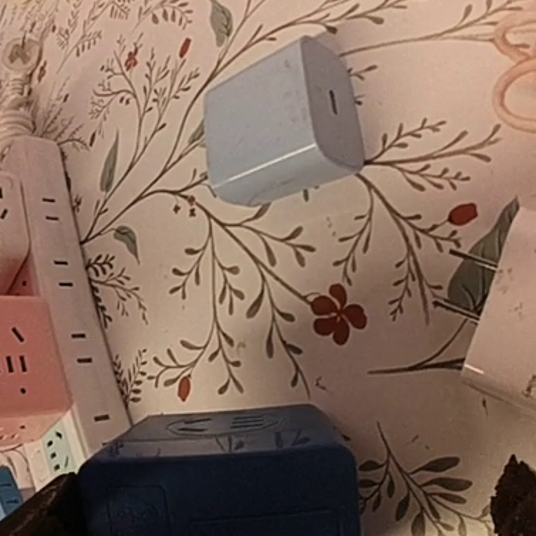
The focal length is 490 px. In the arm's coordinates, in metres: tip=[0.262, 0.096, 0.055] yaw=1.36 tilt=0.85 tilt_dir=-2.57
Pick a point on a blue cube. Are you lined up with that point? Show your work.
Blue cube: at (221, 509)
Where the gripper would land if it went straight down: (293, 504)
Offset right in the image ≈ -0.004 m
Offset up in the image ≈ 0.003 m
Image right, in the arm's axes = (cos(yaw), sin(yaw)) = (cos(1.36), sin(1.36)) = (0.209, 0.978)
Image up, in the arm's axes = (-sin(yaw), cos(yaw)) = (-0.978, 0.209)
Move = offset right · image right + offset up · image up = -0.004 · (0.209, 0.978) + 0.003 · (-0.978, 0.209) = (-0.004, -0.003) m
New position = tip + move = (0.262, 0.096) + (-0.004, -0.003) = (0.258, 0.093) m
Distance to move = √((-0.004)² + (-0.003)²) = 0.005 m
Lined up (within 0.02 m)? 0.005 < 0.02, so yes
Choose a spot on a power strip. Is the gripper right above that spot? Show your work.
Power strip: at (63, 273)
Where the gripper would land if it went straight down: (293, 504)
Offset right in the image ≈ -0.171 m
Offset up in the image ≈ 0.062 m
Image right, in the arm's axes = (cos(yaw), sin(yaw)) = (cos(1.36), sin(1.36)) = (0.209, 0.978)
Image up, in the arm's axes = (-sin(yaw), cos(yaw)) = (-0.978, 0.209)
Move = offset right · image right + offset up · image up = -0.171 · (0.209, 0.978) + 0.062 · (-0.978, 0.209) = (-0.096, -0.154) m
New position = tip + move = (0.262, 0.096) + (-0.096, -0.154) = (0.166, -0.058) m
Distance to move = √((-0.096)² + (-0.154)²) = 0.181 m
Lined up (within 0.02 m)? 0.181 ≥ 0.02, so no
